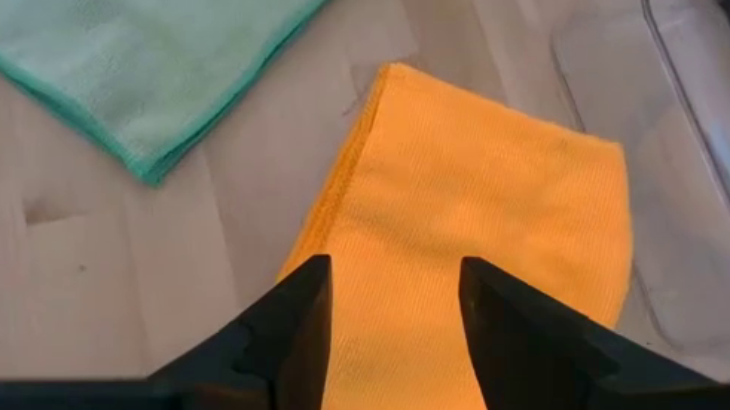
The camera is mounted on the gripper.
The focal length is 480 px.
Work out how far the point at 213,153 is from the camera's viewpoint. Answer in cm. 26.8 cm.
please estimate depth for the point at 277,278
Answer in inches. 9.9 in.
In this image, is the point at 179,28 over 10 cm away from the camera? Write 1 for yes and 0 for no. 1
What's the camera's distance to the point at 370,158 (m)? 0.242 m.
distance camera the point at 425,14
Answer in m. 0.310 m.
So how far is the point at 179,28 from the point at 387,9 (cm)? 12.9 cm.
